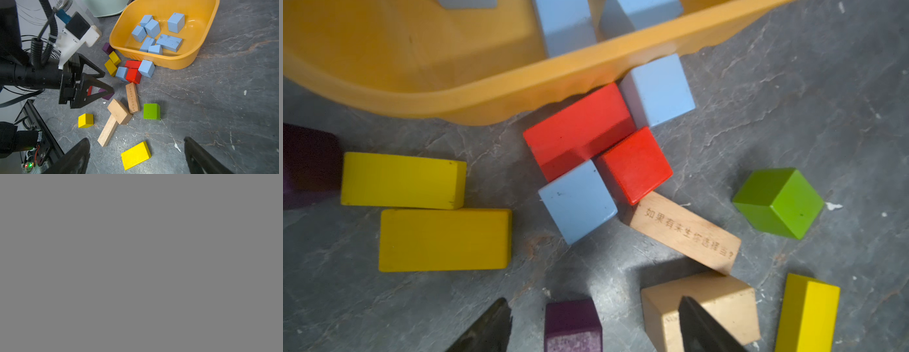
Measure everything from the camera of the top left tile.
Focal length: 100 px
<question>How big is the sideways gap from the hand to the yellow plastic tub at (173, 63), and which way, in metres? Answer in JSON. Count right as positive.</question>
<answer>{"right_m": 0.076}</answer>
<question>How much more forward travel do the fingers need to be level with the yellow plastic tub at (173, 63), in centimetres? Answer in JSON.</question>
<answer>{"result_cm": 13.9}</answer>
